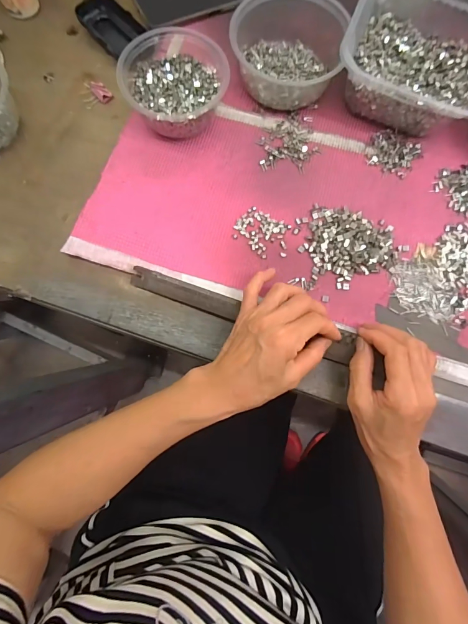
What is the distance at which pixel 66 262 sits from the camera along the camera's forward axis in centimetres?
37.7

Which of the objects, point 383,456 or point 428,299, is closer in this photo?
point 383,456

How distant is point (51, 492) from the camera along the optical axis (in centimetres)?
29.9

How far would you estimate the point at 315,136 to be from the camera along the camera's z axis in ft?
1.33

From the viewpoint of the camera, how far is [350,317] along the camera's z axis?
0.37m

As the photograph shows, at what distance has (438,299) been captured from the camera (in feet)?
1.22

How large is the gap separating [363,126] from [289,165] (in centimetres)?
11.0

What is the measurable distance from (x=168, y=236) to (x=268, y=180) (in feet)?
0.44

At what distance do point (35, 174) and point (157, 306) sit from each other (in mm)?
219

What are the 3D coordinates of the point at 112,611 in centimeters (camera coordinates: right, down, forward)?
(-7.8, 19.1, 24.1)

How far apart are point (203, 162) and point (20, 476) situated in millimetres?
356

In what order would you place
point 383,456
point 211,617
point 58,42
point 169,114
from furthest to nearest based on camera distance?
point 58,42, point 169,114, point 383,456, point 211,617

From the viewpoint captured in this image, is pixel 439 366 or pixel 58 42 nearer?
pixel 439 366

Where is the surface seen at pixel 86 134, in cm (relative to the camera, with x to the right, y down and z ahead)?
(-18.2, -21.9, 41.2)

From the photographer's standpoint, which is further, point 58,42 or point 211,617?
point 58,42

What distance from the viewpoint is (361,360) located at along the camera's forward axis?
333 mm

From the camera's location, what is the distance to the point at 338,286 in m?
0.37

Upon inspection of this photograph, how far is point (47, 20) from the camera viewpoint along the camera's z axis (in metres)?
0.44

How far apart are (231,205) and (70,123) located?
22.9cm

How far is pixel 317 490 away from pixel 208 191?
468 millimetres

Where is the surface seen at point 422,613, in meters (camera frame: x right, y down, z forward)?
(0.156, 0.247, 0.308)

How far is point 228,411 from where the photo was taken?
310 millimetres

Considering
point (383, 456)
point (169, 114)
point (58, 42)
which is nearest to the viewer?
point (383, 456)
